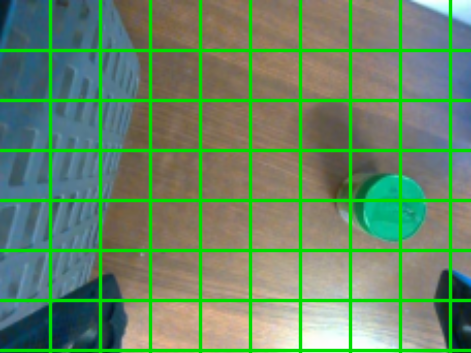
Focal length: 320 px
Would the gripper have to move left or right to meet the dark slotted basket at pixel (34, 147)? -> Left.
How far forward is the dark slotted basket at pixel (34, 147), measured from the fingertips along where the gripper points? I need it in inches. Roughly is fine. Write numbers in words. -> Three inches.
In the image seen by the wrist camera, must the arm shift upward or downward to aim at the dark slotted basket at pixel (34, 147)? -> Up.
